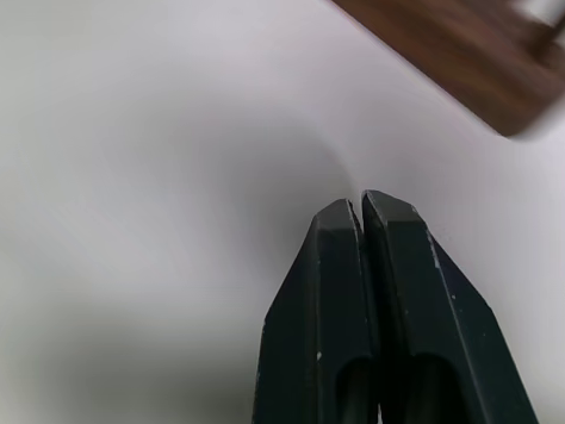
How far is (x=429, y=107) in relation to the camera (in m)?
0.12

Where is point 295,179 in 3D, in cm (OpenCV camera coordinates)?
(0.3, -0.8, 11.0)

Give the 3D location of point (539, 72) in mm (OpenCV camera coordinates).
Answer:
(63, -34, 109)

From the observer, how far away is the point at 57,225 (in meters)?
0.10

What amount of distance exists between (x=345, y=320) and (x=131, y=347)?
0.05m

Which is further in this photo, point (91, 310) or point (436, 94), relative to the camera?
point (436, 94)

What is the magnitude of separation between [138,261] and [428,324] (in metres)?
0.06

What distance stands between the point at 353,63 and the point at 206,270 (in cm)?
7.0

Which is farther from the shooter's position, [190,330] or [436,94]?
[436,94]

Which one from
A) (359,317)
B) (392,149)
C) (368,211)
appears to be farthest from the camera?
(392,149)

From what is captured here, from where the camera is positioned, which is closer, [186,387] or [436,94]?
[186,387]

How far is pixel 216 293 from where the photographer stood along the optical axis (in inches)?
3.84

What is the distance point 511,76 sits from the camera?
0.11 metres

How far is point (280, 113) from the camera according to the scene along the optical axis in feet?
0.38

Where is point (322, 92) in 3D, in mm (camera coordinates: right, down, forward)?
(11, -31, 122)

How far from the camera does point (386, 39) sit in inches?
5.02

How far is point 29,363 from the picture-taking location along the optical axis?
0.09 meters

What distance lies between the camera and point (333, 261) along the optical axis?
6.9 centimetres

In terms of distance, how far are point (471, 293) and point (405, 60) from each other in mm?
86

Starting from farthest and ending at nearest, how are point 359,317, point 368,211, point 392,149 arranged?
1. point 392,149
2. point 368,211
3. point 359,317

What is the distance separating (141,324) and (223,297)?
0.02 m

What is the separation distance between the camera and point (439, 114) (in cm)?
12.4

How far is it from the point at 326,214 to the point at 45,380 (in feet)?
0.19
